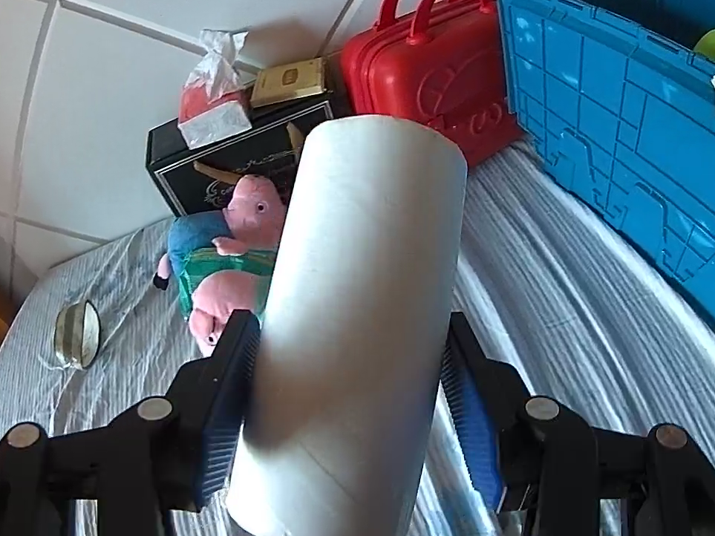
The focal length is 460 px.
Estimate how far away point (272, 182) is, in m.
0.651
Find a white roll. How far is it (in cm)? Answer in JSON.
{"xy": [358, 304], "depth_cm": 9.1}
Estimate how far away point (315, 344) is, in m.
0.089
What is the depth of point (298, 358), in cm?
8.9
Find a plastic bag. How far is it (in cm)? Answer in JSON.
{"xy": [214, 106], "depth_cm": 54.5}
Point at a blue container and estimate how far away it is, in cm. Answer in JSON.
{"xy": [610, 90], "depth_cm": 38.6}
